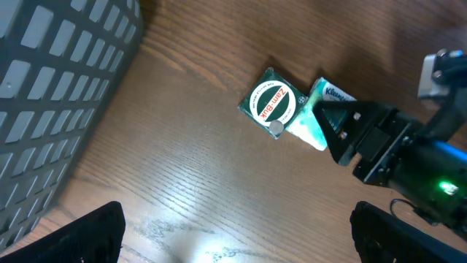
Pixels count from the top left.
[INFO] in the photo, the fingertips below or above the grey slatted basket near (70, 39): below
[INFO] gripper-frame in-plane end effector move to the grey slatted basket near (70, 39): 12.2 centimeters left / 5.7 centimeters up
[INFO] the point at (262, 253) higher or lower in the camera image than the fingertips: lower
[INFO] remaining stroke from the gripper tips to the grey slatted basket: 11.5 centimeters
